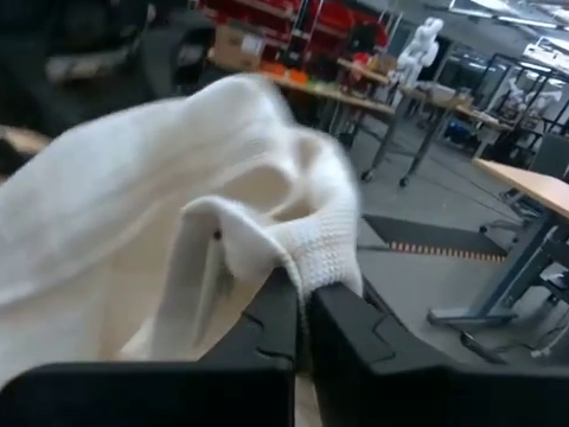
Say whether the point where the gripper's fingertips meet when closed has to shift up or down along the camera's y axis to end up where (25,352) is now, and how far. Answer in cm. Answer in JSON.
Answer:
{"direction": "down", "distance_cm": 4.2}

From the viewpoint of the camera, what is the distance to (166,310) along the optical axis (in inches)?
5.07

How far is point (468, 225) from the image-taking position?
400.2cm

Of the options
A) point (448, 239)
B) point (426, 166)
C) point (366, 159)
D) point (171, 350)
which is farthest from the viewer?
point (426, 166)

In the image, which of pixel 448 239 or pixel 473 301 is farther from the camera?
pixel 448 239

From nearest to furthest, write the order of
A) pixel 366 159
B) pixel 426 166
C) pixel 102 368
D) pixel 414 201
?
pixel 102 368, pixel 414 201, pixel 366 159, pixel 426 166

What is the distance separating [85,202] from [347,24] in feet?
18.359

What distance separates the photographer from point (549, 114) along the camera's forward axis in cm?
527.9

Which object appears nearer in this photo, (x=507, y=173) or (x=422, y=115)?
(x=507, y=173)

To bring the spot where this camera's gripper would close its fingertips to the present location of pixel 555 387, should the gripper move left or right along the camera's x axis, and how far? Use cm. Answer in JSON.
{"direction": "right", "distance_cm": 2.1}

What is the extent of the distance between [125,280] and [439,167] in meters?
5.807

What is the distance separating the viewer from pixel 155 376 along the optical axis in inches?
1.32

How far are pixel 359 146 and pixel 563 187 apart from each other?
3.032 metres

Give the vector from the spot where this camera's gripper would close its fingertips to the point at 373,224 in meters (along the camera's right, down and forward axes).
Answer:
(0.738, 0.076, 3.149)

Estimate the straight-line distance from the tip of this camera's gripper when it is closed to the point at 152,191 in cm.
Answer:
8.7

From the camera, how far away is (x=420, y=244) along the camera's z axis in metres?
3.214

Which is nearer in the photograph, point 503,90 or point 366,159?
point 366,159

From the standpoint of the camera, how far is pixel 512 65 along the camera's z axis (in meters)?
5.485

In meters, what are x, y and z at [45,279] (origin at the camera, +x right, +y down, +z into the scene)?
(-0.106, 0.029, 0.163)

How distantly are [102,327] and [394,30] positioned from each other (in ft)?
19.154

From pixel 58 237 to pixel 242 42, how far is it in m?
3.057

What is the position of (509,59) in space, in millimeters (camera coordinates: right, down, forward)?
(3133, -2149, 5513)

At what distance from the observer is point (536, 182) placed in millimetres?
2094

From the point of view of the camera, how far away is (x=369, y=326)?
0.232 feet

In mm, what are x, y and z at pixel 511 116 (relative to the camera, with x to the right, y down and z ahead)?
(3168, -1352, 5517)

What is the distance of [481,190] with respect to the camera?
16.940ft

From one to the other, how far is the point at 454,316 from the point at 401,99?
2.328 meters
